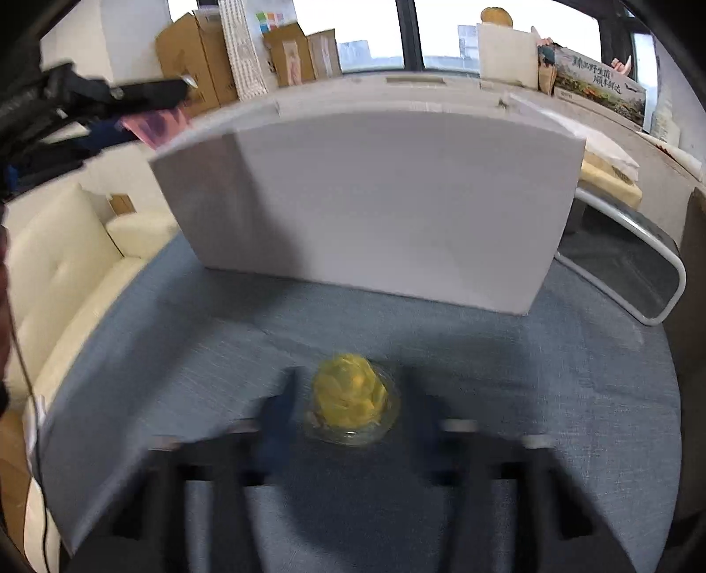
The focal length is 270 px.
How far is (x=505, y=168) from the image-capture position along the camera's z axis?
92 mm

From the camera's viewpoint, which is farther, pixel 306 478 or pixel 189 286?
pixel 189 286

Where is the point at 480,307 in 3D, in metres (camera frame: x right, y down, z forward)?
(0.086, 0.002, 0.162)

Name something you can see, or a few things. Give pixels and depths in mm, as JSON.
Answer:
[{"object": "yellow jelly cup", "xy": [351, 396], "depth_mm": 110}, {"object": "blue cloth", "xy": [176, 352], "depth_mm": 173}]

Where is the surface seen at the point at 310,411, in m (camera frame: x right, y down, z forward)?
(-0.020, 0.057, 0.136)

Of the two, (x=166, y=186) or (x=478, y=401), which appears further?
(x=166, y=186)

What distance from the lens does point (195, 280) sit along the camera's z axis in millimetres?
227

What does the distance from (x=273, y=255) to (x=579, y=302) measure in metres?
0.236

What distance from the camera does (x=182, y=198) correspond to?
0.559ft

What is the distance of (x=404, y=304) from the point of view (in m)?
0.175

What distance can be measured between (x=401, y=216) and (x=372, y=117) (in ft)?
0.176

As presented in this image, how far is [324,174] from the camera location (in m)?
0.126

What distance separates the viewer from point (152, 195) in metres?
0.680

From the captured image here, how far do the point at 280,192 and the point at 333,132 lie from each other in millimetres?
51

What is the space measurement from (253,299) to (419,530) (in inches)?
7.30

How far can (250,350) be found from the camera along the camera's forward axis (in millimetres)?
167

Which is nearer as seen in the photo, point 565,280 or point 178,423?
point 178,423

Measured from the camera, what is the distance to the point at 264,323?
181mm
